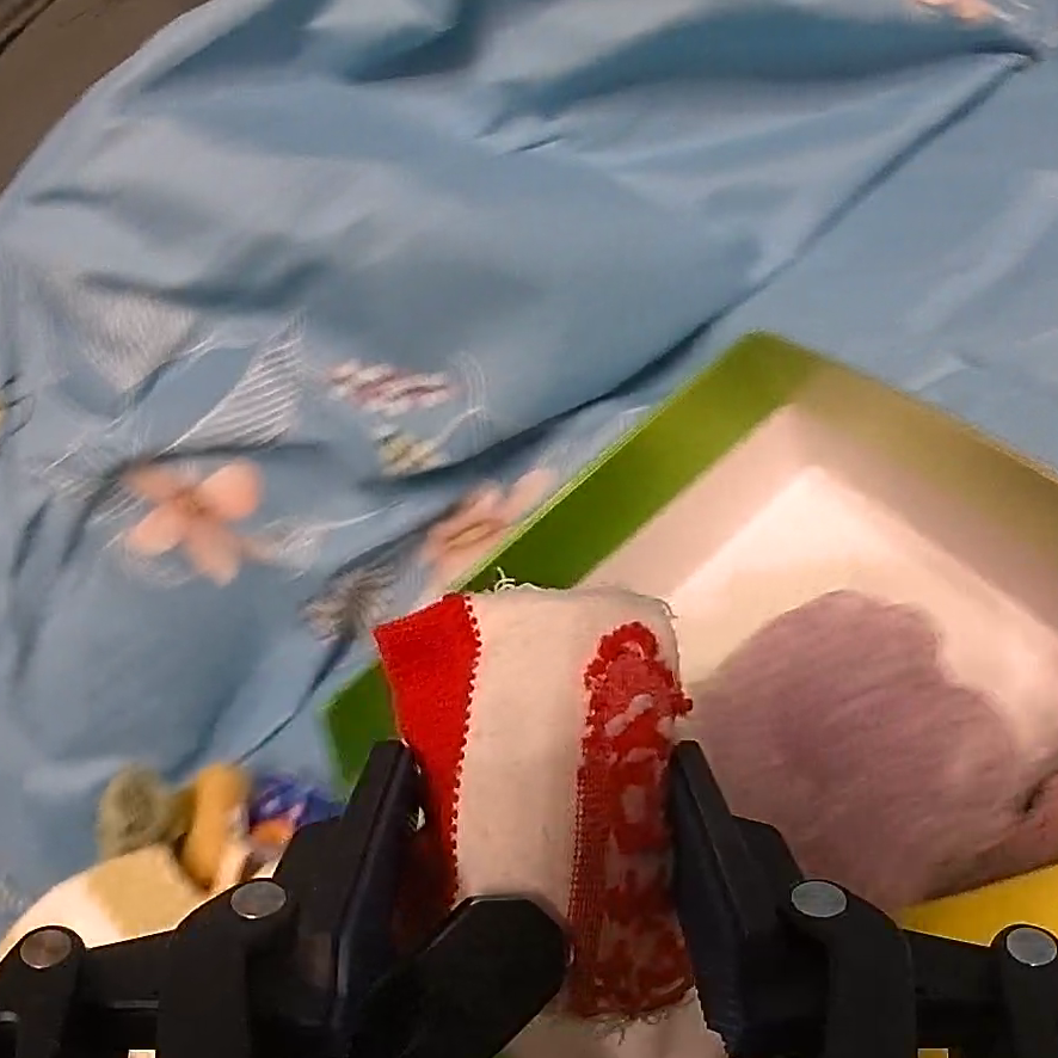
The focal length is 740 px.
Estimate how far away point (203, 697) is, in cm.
43.5
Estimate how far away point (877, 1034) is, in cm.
5.6
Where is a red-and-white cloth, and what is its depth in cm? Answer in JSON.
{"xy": [537, 705], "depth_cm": 11.5}
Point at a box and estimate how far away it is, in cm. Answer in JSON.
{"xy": [789, 479], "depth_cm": 27.2}
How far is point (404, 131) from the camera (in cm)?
34.2
